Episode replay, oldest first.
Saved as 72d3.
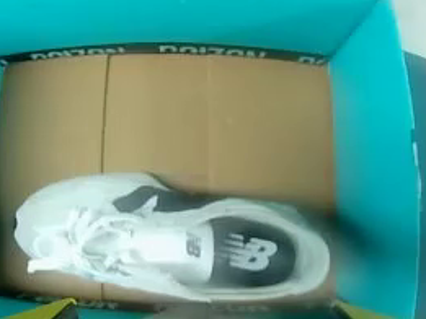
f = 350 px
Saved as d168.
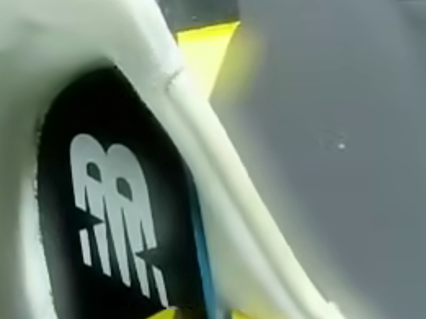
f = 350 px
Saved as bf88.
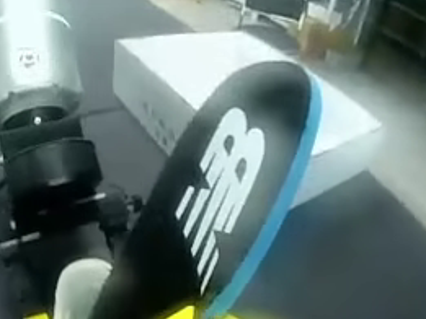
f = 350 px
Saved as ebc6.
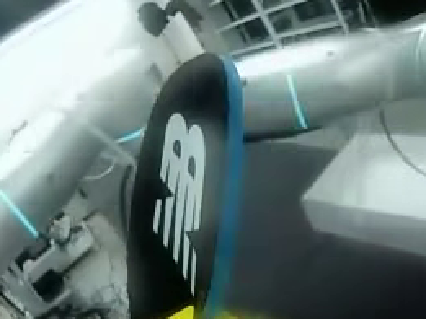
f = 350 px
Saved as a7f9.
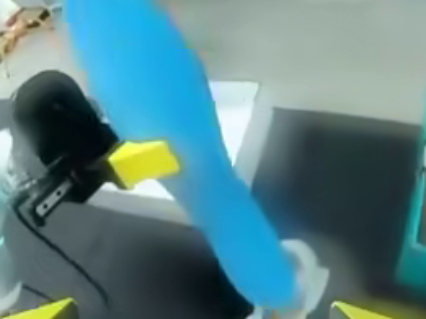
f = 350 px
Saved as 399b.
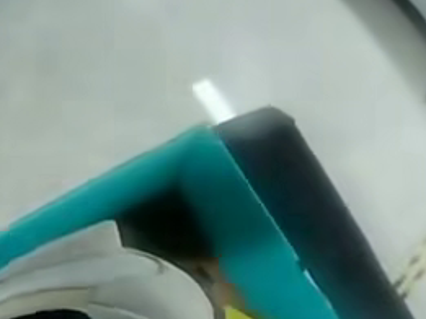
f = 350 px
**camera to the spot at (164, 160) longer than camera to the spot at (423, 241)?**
No

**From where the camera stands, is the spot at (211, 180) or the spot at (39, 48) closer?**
spot at (211, 180)

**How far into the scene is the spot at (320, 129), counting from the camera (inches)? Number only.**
59

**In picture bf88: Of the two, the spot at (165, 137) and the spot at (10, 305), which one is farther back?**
spot at (165, 137)

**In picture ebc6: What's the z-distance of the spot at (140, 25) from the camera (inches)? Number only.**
184

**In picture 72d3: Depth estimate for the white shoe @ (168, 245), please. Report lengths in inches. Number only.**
10

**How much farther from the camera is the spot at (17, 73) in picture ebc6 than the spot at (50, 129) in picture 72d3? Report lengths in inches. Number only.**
141

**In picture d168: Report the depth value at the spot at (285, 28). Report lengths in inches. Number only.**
7

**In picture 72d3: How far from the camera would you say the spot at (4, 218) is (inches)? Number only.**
13

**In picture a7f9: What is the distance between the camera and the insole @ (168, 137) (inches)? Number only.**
8

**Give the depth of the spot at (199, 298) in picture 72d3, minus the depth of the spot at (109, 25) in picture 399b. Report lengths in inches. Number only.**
-44

